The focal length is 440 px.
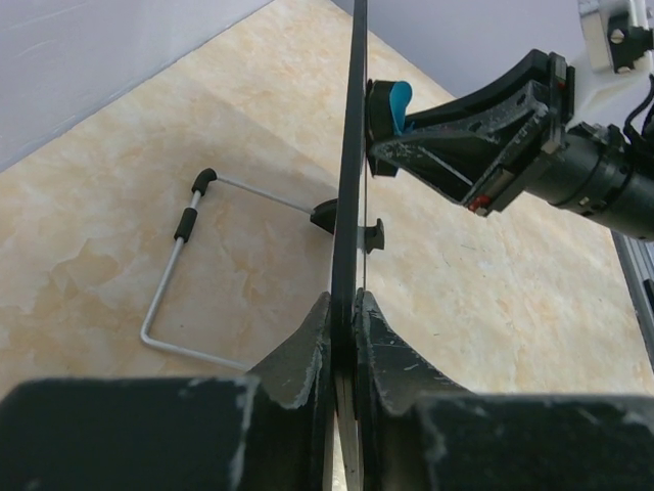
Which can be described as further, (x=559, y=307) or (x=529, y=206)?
(x=529, y=206)

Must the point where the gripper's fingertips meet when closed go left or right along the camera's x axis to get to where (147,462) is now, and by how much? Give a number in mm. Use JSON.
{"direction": "left", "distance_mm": 19}

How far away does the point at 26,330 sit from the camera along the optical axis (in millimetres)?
239

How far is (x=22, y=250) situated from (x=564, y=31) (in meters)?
0.828

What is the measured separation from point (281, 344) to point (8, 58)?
25.5 centimetres

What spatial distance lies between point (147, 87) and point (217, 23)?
0.469 feet

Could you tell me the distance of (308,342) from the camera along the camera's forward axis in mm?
98

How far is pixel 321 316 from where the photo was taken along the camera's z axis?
0.379ft

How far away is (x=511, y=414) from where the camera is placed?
0.038 metres

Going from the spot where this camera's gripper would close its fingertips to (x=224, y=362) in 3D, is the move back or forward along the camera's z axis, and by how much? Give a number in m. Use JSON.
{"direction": "forward", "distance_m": 0.134}

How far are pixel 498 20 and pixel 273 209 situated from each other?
0.612 m

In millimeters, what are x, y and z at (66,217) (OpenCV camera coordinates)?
(-165, -18, 285)

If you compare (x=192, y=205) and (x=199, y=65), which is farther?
(x=199, y=65)

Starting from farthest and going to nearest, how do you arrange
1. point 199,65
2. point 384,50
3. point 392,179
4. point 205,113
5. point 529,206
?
point 384,50 → point 529,206 → point 392,179 → point 199,65 → point 205,113

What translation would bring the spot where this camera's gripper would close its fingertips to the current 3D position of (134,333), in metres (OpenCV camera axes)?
(-0.120, 0.033, 0.117)

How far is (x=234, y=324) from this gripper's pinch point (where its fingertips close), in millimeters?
171

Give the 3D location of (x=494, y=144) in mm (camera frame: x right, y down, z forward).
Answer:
(107, -64, 278)

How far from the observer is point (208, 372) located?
27.4cm

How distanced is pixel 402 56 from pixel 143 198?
580 mm

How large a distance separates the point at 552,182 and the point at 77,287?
302 mm

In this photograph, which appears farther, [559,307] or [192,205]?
[559,307]

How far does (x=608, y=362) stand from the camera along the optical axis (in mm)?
529

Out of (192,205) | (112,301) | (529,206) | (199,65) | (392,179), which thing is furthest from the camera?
(529,206)

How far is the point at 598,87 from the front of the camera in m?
0.230

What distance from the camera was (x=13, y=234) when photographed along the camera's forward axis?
0.864 ft

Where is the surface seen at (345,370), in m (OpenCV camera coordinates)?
(0.005, 0.030, 0.107)

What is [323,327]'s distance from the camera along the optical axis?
0.108 m
